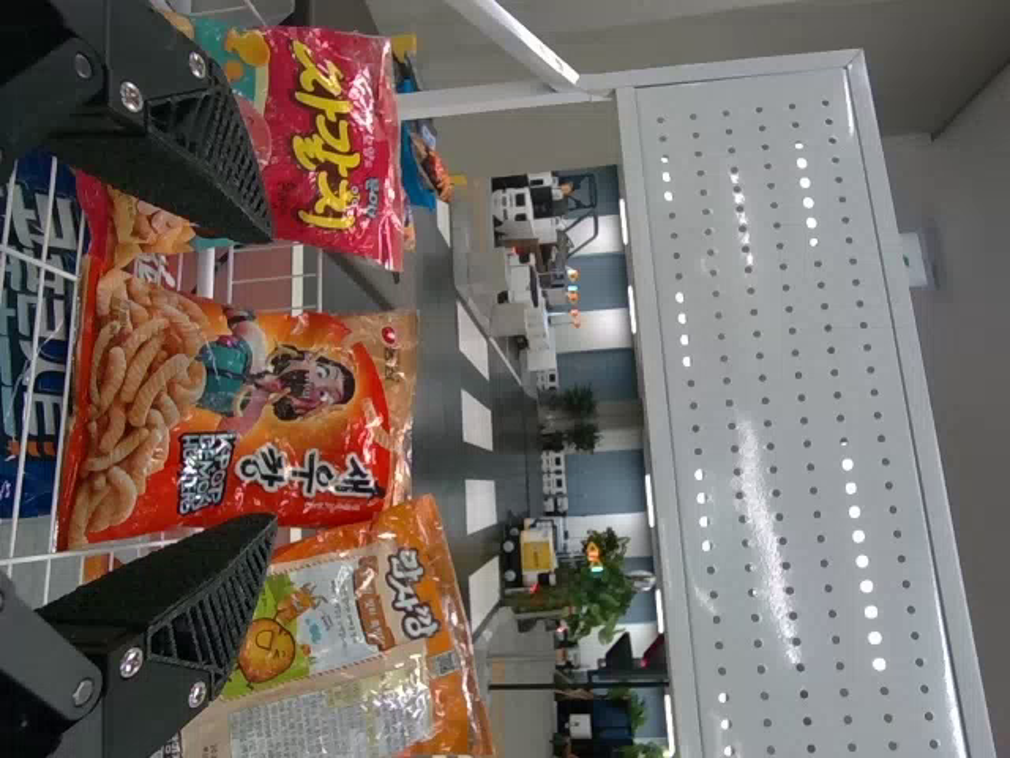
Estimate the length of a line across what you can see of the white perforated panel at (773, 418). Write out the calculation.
True size ≈ 19.3 cm
Endpoints: (647, 433), (929, 400)
Size in the image = √((929 - 647)² + (433 - 400)²) = 284 px
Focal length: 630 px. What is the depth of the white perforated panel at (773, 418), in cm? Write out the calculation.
Distance = focal length · true size / size in the image = 630 · 19.3 / 284 = 42.8 cm
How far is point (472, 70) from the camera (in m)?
1.99
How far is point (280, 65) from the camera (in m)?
0.41
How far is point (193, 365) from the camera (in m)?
0.39
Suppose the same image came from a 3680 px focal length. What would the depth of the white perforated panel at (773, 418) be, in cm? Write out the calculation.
Distance = focal length · true size / size in the image = 3680 · 19.3 / 284 = 250.1 cm
